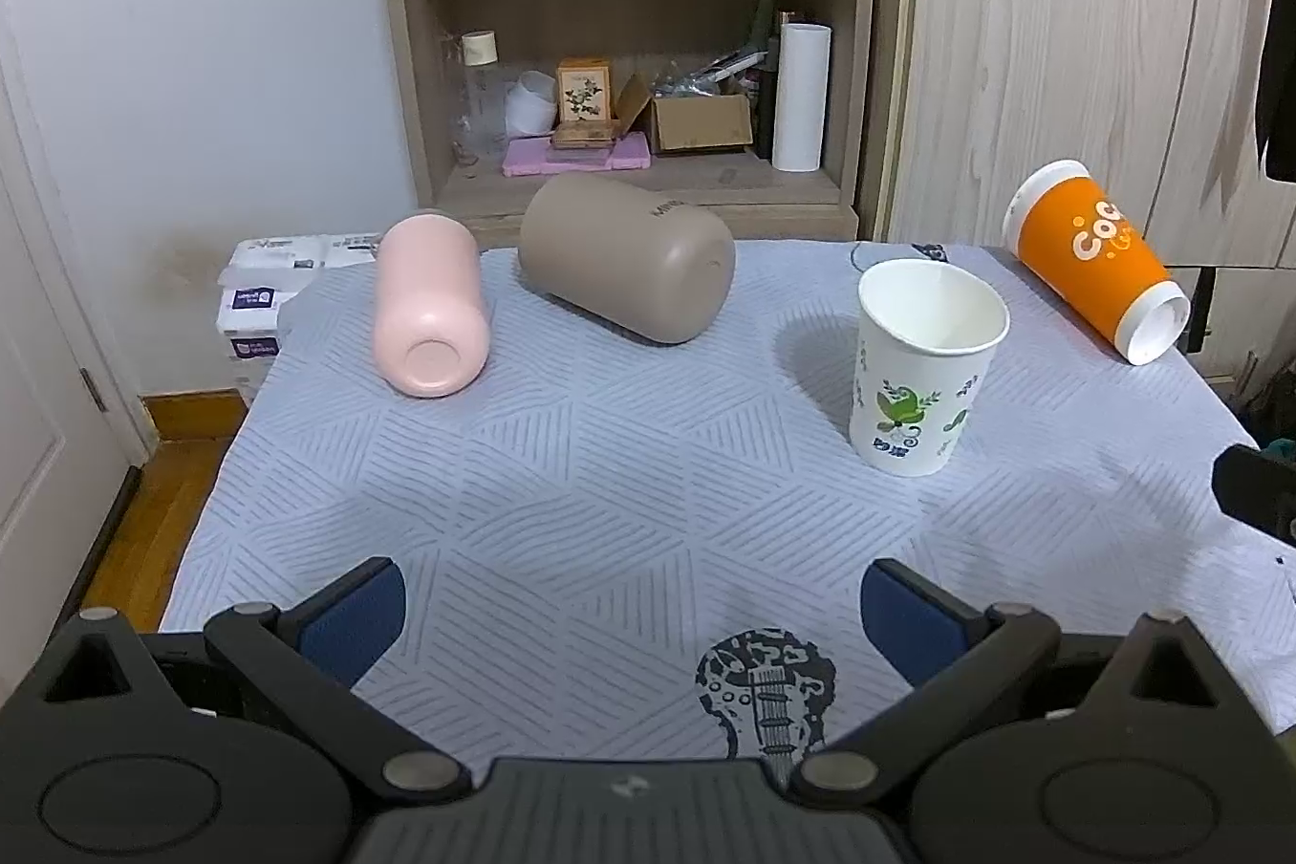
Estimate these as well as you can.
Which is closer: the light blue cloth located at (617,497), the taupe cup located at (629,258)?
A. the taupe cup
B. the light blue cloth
B. the light blue cloth
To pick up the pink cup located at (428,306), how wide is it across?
6 cm
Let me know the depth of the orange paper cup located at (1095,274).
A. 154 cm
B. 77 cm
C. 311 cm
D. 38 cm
D. 38 cm
